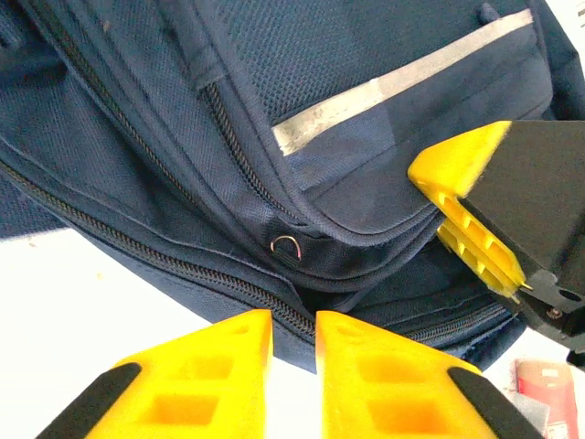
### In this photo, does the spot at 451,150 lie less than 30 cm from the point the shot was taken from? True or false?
True

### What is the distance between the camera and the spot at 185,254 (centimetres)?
11.1 cm

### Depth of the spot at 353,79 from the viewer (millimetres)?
137 mm

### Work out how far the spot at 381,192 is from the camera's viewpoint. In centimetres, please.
13.9 cm

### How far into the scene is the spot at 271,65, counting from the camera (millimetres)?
120 mm

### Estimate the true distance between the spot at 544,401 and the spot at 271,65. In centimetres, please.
31.5 cm

